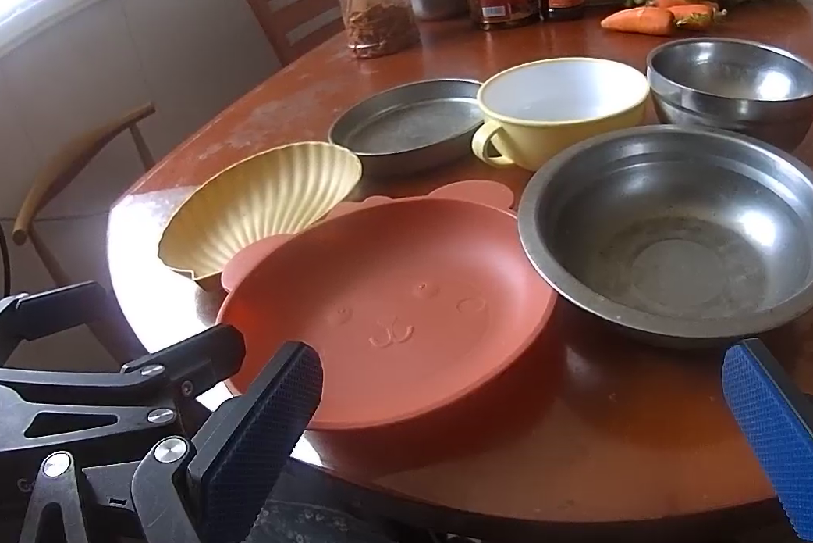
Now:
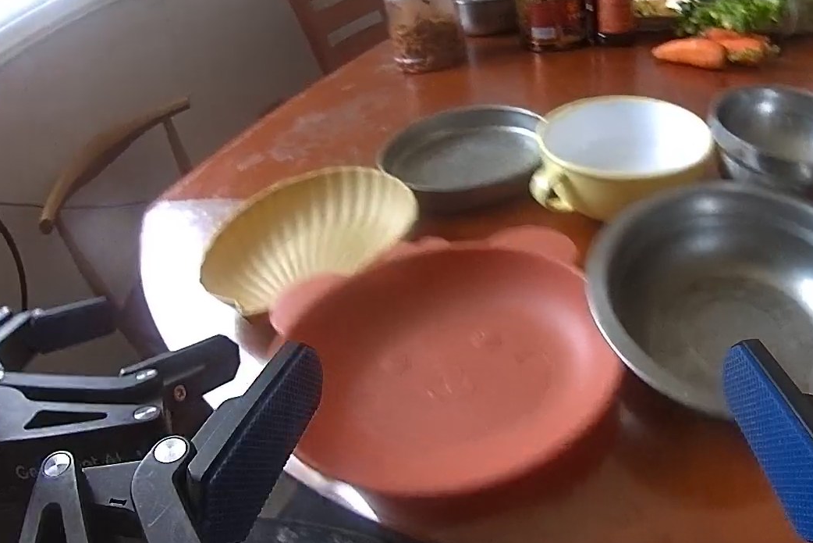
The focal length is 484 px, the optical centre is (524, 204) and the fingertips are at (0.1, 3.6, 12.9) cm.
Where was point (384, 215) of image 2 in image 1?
[333, 183]
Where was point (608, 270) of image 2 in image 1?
[540, 209]
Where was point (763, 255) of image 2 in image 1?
[702, 193]
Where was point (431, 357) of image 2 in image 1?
[372, 307]
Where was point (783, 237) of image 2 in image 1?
[722, 174]
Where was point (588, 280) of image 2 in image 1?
[520, 220]
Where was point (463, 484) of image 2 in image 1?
[399, 416]
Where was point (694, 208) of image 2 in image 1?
[630, 151]
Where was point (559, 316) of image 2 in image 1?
[495, 257]
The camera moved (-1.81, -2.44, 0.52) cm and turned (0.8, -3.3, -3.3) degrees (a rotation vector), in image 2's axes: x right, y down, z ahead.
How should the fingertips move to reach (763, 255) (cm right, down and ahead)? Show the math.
Match in image 1: (702, 193)
Lens distortion: too large to triangulate
Depth by eye ≈ 24.1 cm
Right of the camera ≈ 13.1 cm
Down from the camera ≈ 2.8 cm
From the fingertips = (right, down, depth) − fingertips = (13.1, 2.8, 24.1) − (0.1, 3.6, 12.9) = (13.0, -0.8, 11.2) cm
Between the fingers? no
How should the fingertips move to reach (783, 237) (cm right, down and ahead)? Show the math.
Match in image 1: (722, 174)
Lens distortion: too large to triangulate
Depth by eye ≈ 23.5 cm
Right of the camera ≈ 14.1 cm
Down from the camera ≈ 1.8 cm
From the fingertips = (right, down, depth) − fingertips = (14.1, 1.8, 23.5) − (0.1, 3.6, 12.9) = (14.0, -1.8, 10.6) cm
Between the fingers? no
